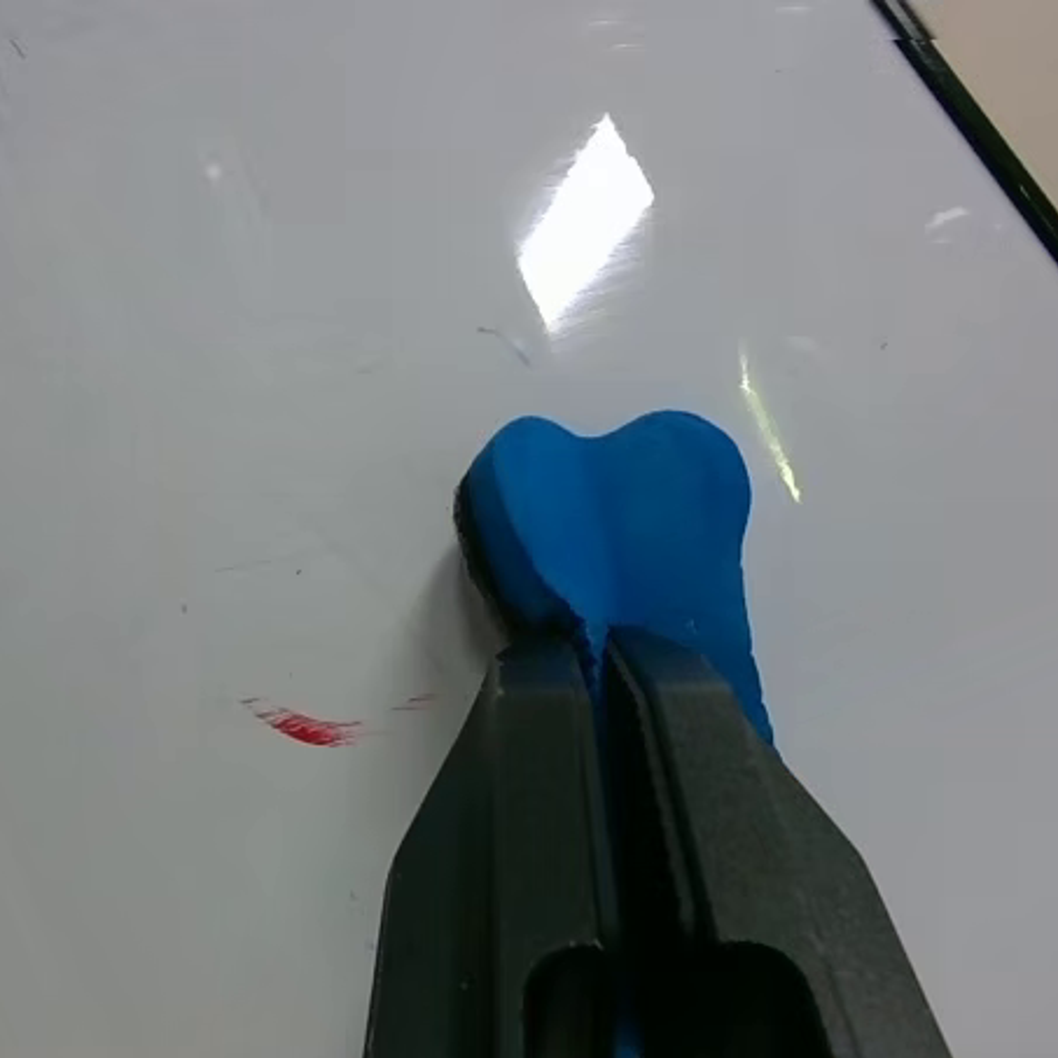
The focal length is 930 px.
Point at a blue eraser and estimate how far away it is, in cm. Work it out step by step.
Location: (624, 550)
Opposite edges: (487, 593), (740, 571)
Size in pixels = sqrt((740 - 487)**2 + (593 - 571)**2) = 254 px
Actual size ~ 3.0 cm
Depth = focal length * actual size / size in pixels = 930 * 3.0 / 254 = 11.0 cm
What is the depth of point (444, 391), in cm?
12.8
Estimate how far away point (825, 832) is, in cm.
6.7
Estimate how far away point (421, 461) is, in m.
0.12
